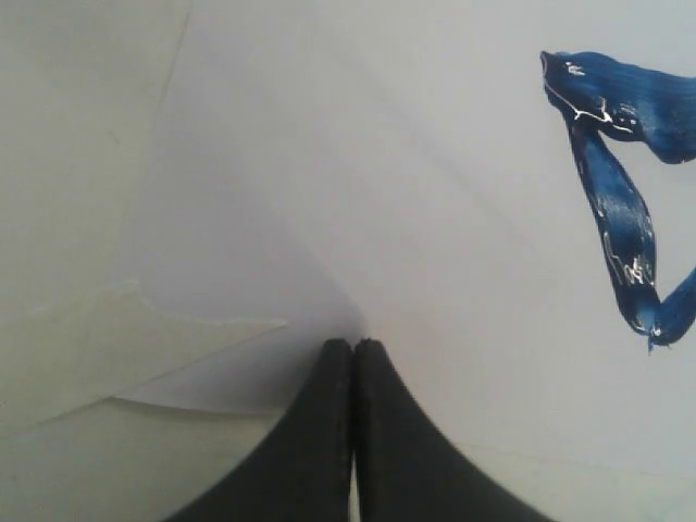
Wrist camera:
Input: The blue triangle seen at (616, 207) is the target. How far do I shift sideways and vertically to align, in mm?
Output: 86 mm to the right / 19 mm up
Input: Vertical misalignment, gripper frame, to the paper seen at (435, 218): how much and which way, in mm?
Output: 25 mm up
Input: How far must the end effector move forward until its tips are level with the paper seen at (435, 218), in mm?
Output: 39 mm
Input: What is the projected distance from the fingertips to the blue triangle seen at (616, 207) along the approach direction, in mm?
Output: 68 mm
Input: How far left/right must the TCP travel to sit in line with the paper seen at (435, 218), in mm?
Output: 23 mm to the right
